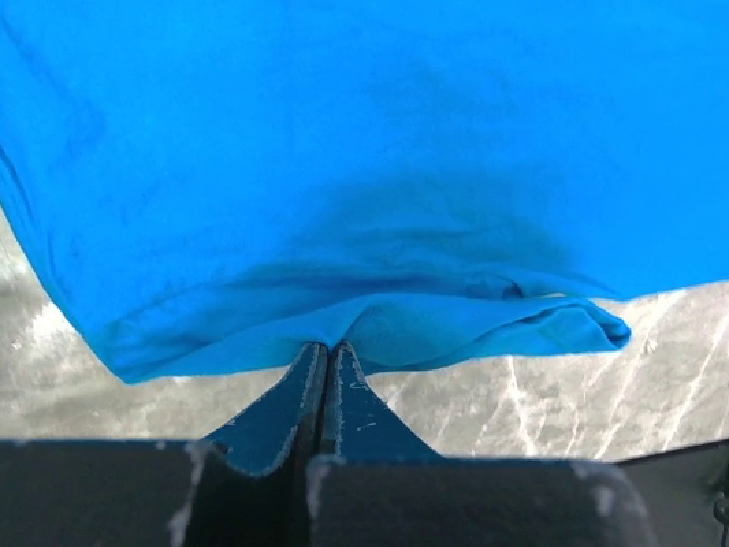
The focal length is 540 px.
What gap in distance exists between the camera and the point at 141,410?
0.789 ft

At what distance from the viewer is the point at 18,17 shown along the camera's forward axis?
193mm

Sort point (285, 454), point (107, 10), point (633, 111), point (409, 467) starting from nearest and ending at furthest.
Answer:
point (409, 467) < point (285, 454) < point (107, 10) < point (633, 111)

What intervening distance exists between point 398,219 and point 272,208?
58mm

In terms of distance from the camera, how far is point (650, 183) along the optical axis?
0.284 m

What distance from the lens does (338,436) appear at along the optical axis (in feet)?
0.270

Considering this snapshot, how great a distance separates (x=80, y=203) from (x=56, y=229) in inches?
0.55

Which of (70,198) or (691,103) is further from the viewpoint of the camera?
(691,103)

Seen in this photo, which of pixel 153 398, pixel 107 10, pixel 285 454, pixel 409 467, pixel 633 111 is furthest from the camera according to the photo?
pixel 633 111

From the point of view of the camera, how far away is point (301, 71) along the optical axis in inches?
8.77

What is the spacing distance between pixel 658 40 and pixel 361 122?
0.157 meters

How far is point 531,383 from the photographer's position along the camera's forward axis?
29.4 cm

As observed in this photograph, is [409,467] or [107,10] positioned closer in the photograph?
[409,467]

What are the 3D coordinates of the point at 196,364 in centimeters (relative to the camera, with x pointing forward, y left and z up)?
(22.6, 7.2, -3.9)

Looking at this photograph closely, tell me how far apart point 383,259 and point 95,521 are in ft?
0.730

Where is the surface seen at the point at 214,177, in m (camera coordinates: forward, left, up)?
(0.224, 0.063, 0.040)

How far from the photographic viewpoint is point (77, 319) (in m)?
0.219

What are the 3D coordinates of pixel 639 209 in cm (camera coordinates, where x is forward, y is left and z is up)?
(28.6, -14.6, 3.4)

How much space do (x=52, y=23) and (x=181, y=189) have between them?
0.074 metres

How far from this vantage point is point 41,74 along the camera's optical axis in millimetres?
199

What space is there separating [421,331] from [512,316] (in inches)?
1.62

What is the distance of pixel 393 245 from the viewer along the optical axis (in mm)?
251

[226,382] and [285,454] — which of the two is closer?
[285,454]
